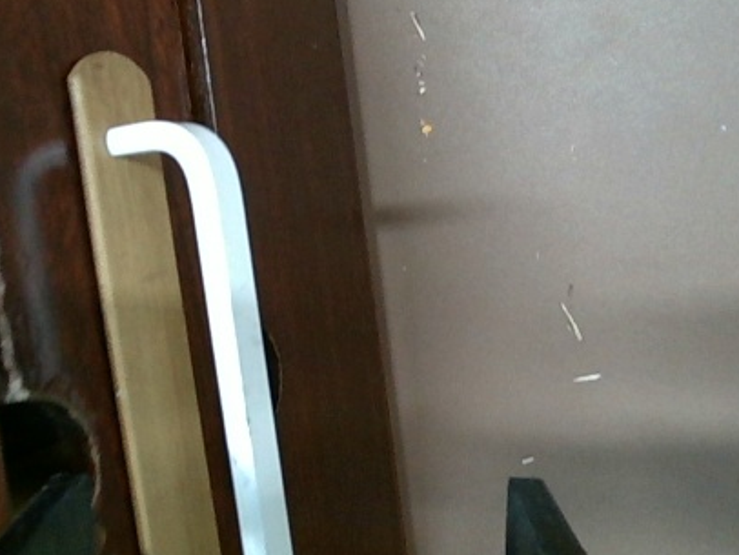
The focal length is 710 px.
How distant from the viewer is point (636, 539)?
30.6 cm

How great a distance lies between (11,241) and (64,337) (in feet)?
0.086

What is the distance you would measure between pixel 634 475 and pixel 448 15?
0.687 feet

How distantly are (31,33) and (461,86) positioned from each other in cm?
18.8

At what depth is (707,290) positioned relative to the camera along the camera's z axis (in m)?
0.278

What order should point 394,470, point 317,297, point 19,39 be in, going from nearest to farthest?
point 19,39
point 317,297
point 394,470

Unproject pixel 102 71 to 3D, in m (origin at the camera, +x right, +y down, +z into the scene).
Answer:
(-0.069, -0.053, 0.177)

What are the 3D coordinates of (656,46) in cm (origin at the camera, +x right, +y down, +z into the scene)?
(11.0, -8.9, 26.8)

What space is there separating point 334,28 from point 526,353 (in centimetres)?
16.7

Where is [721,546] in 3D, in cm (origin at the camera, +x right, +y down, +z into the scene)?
(14.0, 10.7, 29.2)

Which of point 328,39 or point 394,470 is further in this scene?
point 394,470

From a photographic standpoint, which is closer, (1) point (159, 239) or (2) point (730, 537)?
(1) point (159, 239)

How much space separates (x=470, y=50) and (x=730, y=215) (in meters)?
0.122

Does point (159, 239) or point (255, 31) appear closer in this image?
point (159, 239)

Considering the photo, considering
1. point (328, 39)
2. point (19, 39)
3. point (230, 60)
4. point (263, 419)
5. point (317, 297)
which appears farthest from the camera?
point (328, 39)

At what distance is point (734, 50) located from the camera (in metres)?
0.257

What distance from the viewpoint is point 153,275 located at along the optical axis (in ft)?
0.623

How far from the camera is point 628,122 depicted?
277mm

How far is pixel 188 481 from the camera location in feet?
0.648

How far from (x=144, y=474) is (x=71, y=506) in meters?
0.041

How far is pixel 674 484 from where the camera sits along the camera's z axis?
0.296 meters

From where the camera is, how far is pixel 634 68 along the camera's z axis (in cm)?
27.3

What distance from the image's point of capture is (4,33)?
15.2 centimetres
